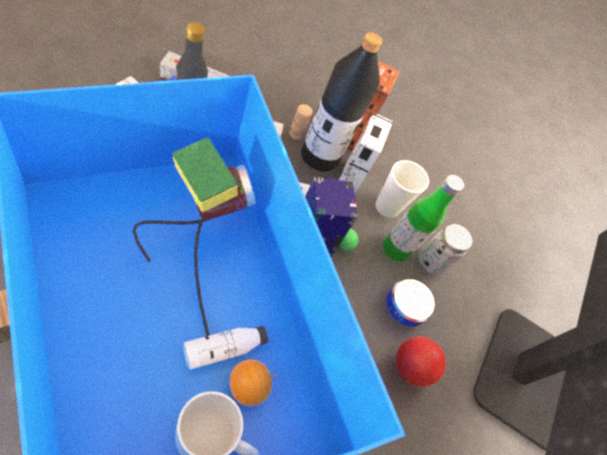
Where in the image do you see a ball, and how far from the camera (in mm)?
[350,241], 932 mm

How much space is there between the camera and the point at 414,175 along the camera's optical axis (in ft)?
3.26

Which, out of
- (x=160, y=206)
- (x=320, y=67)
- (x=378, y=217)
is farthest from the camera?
(x=320, y=67)

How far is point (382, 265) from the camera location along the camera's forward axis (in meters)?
0.97

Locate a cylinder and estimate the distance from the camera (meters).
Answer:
(300,122), 1.034 meters

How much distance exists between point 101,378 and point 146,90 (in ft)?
1.48

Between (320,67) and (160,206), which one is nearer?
(160,206)

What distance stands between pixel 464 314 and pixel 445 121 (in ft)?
1.70

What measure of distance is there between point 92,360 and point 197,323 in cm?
16.8

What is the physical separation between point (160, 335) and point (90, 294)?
0.435 feet

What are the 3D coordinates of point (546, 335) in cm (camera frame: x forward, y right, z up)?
(97.4, 47.2, -21.0)

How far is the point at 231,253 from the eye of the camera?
894 millimetres

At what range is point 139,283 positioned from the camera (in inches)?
32.28

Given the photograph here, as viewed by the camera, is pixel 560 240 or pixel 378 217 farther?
pixel 560 240

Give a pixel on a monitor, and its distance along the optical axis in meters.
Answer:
[594, 378], 0.738 meters

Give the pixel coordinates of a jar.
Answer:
(445, 249)

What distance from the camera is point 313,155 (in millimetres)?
1020

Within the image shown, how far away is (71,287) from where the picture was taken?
30.95 inches

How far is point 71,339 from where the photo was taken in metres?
0.75

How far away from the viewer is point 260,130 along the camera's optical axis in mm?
837

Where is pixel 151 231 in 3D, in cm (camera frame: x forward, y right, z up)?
(87.3, -27.4, -0.7)
